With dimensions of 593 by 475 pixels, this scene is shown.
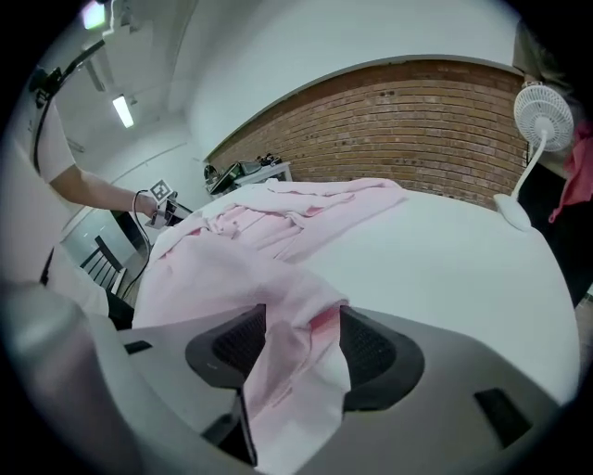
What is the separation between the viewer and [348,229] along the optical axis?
20.2cm

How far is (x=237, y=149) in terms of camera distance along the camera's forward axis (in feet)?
6.987

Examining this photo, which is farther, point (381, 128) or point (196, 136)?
point (196, 136)

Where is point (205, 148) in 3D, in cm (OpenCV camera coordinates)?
(-230.3, -220.0, 266.9)

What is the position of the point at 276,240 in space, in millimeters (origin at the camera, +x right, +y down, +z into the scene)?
(-34, 2, 203)

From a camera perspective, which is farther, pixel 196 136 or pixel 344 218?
pixel 196 136

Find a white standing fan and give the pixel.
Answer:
[539, 121]

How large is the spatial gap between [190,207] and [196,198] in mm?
328

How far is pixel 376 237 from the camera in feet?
0.576

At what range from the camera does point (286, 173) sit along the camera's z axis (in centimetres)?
143.7

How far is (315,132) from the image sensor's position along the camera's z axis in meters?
1.182

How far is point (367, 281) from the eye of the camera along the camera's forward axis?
13.1 cm

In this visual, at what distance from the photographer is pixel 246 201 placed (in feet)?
1.383

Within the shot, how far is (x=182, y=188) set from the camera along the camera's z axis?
3.103 m

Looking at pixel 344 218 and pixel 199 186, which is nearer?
pixel 344 218

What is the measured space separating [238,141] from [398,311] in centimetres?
278.6

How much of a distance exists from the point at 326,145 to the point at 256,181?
0.775m

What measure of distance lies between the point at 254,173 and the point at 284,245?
142.1 centimetres
